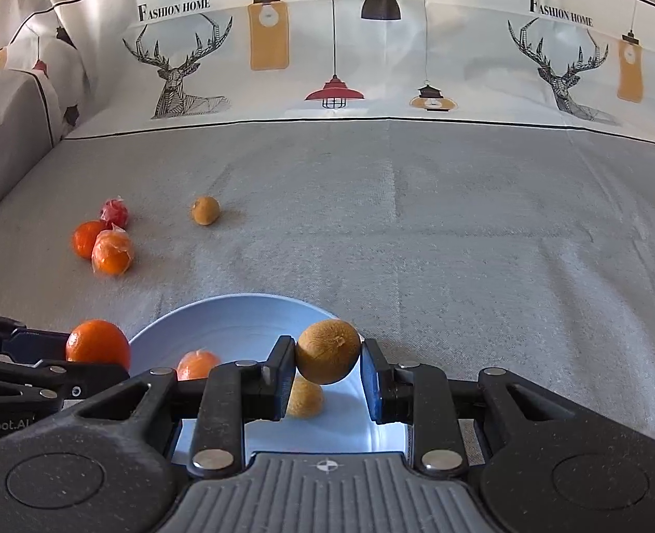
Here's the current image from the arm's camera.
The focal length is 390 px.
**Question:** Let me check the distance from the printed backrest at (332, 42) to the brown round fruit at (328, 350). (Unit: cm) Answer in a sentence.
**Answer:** As the crow flies, the printed backrest at (332, 42) to the brown round fruit at (328, 350) is 51.6 cm.

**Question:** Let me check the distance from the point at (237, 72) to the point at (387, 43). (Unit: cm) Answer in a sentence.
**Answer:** As the crow flies, the point at (237, 72) to the point at (387, 43) is 23.2 cm.

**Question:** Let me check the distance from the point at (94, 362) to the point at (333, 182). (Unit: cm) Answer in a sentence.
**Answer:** As the crow flies, the point at (94, 362) to the point at (333, 182) is 28.8 cm.

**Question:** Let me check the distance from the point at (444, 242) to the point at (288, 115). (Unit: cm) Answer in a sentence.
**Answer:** As the crow flies, the point at (444, 242) to the point at (288, 115) is 28.6 cm.

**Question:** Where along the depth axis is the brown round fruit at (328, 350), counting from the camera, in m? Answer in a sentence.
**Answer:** Measured from the camera, the brown round fruit at (328, 350) is 0.137 m away.

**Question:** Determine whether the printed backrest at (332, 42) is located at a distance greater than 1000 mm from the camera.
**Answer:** Nope.

